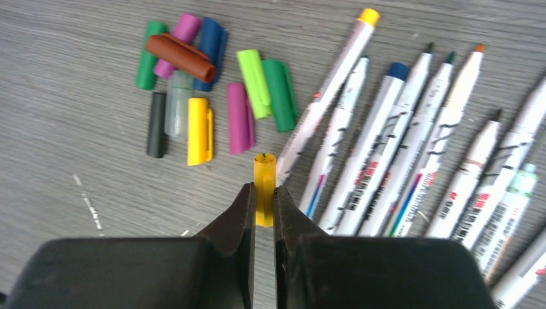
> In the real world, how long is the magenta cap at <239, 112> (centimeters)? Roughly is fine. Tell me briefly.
It measures roughly 4cm.
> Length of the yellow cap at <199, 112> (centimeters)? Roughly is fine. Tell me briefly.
About 4cm.
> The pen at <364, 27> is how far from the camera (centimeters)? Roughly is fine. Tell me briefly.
Its depth is about 14cm.
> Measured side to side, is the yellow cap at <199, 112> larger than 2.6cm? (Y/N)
N
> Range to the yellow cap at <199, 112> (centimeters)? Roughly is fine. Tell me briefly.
Maybe 17cm.
